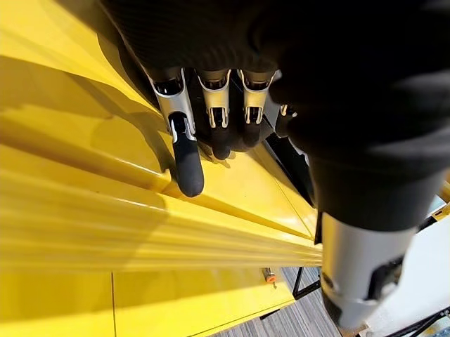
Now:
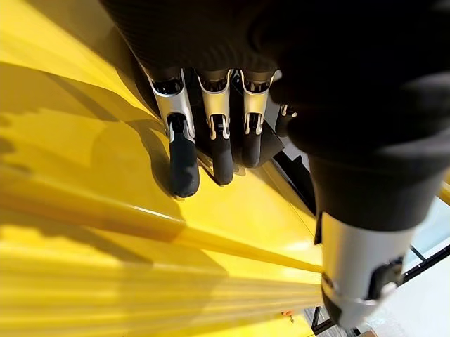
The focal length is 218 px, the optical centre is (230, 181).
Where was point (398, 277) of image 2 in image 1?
on the gripper
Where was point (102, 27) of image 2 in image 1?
out of view
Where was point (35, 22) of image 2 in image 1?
out of view
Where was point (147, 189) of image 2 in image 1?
[137, 151]
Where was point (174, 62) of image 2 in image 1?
on the gripper
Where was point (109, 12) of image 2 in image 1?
on the gripper
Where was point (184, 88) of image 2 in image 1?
on the gripper
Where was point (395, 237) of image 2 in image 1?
on the gripper
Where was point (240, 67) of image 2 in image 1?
on the gripper
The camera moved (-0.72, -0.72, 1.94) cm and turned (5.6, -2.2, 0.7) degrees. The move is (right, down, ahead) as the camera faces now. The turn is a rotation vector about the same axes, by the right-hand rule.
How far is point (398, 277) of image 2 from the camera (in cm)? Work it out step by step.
Match in image 1: it moves with the camera, so can't triangulate
Estimated depth ≈ 6.5 cm
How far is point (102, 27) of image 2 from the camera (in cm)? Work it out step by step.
Match in image 1: out of view, so can't triangulate
Estimated depth ≈ 19.7 cm
